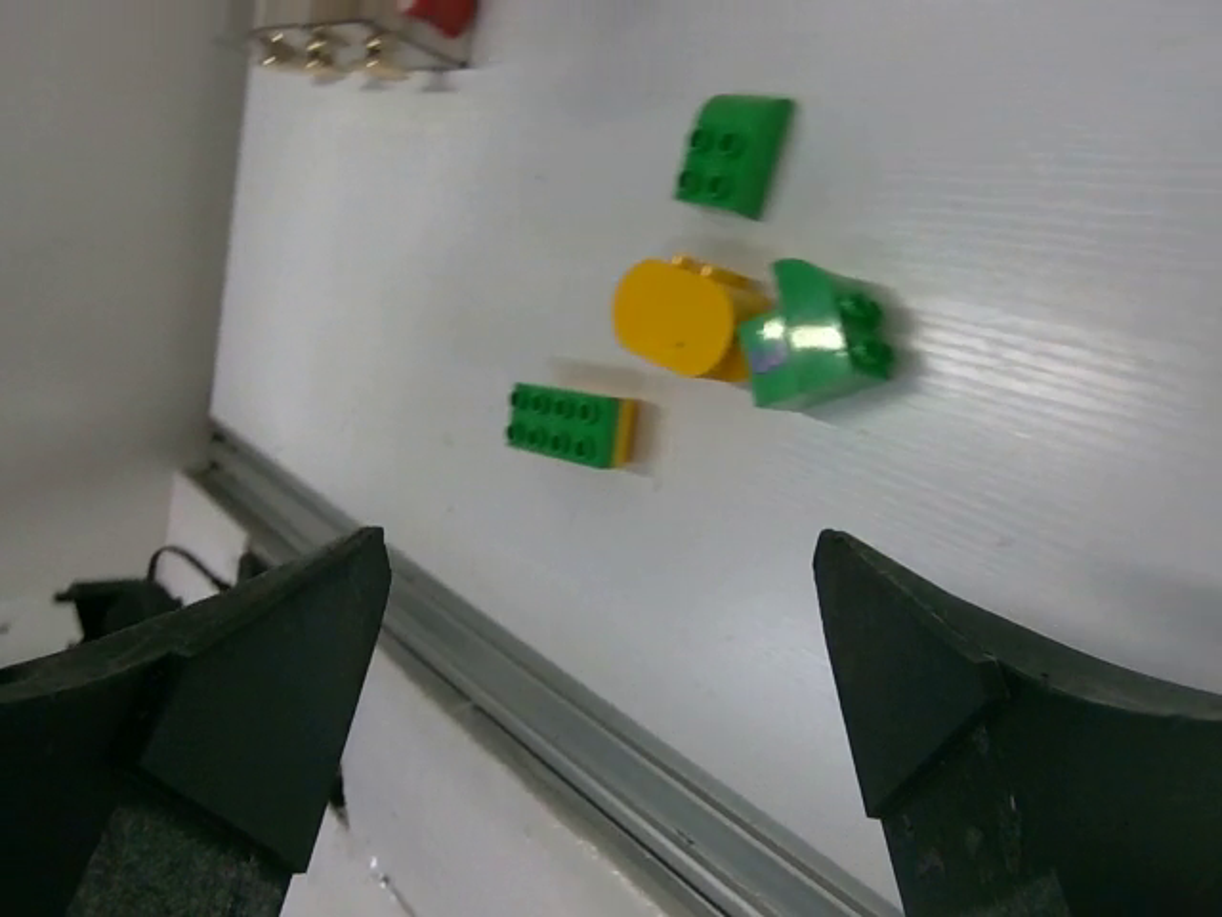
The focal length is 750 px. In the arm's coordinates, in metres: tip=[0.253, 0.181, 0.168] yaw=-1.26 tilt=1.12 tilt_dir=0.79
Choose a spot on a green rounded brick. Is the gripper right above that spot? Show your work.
Green rounded brick: at (812, 341)
Going straight down, the gripper lands at: (914, 528)
Error right in the picture ≈ -0.020 m
Error up in the picture ≈ 0.063 m
Picture right, in the arm's axes = (cos(yaw), sin(yaw)) = (cos(-1.26), sin(-1.26)) = (0.306, -0.952)
Picture up, in the arm's axes = (-sin(yaw), cos(yaw)) = (0.952, 0.306)
Move = error right · picture right + error up · picture up = -0.020 · (0.306, -0.952) + 0.063 · (0.952, 0.306) = (0.054, 0.038) m
Goal = tip + move = (0.253, 0.181) + (0.054, 0.038) = (0.307, 0.219) m
Length of the move = √(0.054² + 0.038²) = 0.066 m
Lined up (within 0.02 m)? 0.066 ≥ 0.02, so no
